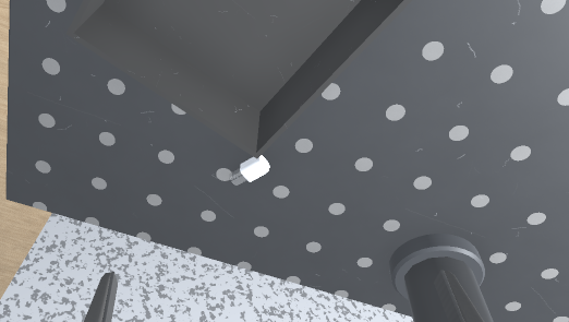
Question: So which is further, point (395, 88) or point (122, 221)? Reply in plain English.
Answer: Seen from the camera, of point (395, 88) and point (122, 221) the further one is point (122, 221).

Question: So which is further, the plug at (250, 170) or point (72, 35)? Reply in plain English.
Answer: Seen from the camera, of the plug at (250, 170) and point (72, 35) the further one is the plug at (250, 170).

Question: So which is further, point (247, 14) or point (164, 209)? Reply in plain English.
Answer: Seen from the camera, of point (247, 14) and point (164, 209) the further one is point (164, 209).

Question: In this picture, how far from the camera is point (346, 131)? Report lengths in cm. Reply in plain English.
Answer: Measured from the camera, point (346, 131) is 42.6 cm away.

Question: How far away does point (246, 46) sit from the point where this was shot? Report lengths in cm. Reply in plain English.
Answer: The camera sees point (246, 46) at a depth of 37.5 cm.

